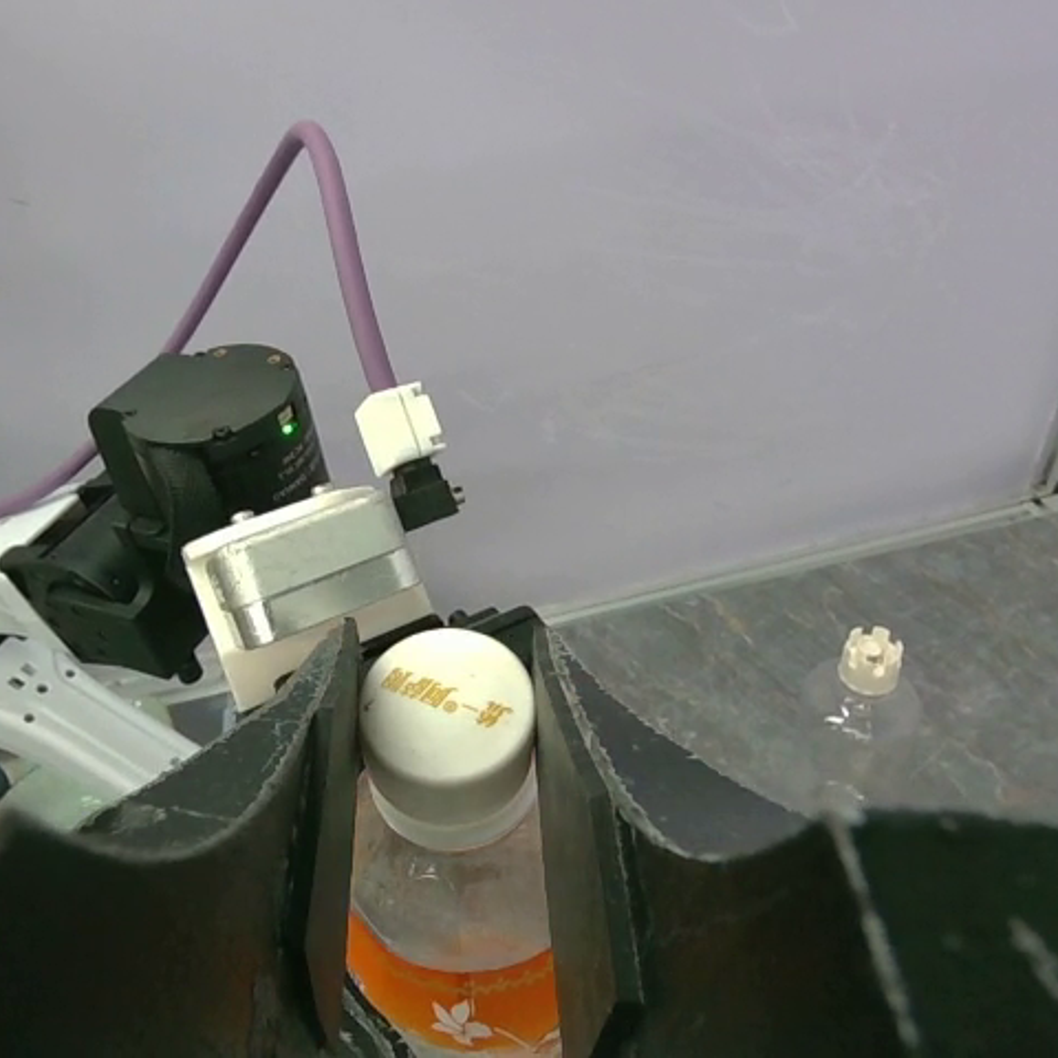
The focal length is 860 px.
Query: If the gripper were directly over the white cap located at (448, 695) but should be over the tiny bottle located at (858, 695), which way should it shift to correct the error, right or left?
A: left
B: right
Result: B: right
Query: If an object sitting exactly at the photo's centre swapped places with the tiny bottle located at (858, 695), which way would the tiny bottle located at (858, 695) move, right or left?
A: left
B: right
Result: A: left
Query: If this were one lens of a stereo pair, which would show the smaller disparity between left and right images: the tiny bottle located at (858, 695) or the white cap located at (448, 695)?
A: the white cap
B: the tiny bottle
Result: B: the tiny bottle
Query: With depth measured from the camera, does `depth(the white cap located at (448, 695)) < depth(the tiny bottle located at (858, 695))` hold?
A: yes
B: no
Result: A: yes
